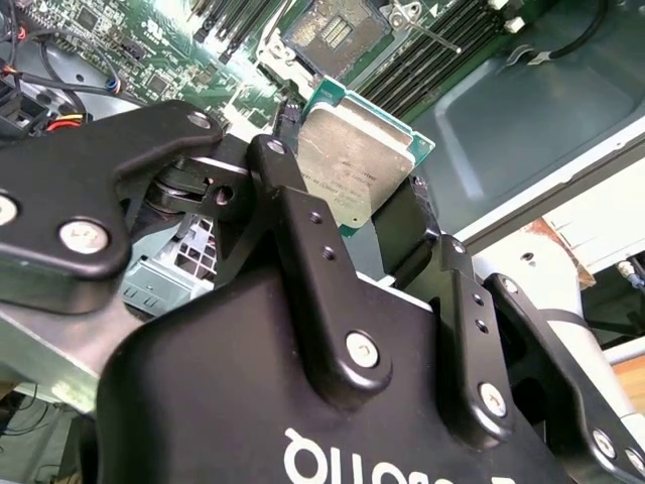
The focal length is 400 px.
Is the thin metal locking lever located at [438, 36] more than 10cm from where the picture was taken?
Yes.
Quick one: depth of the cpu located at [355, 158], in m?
0.144m.
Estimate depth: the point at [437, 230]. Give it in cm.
13.5cm.
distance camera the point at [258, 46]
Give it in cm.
28.2cm.
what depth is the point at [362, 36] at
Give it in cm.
27.7cm.
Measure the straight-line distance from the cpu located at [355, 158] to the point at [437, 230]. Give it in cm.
3.9cm.
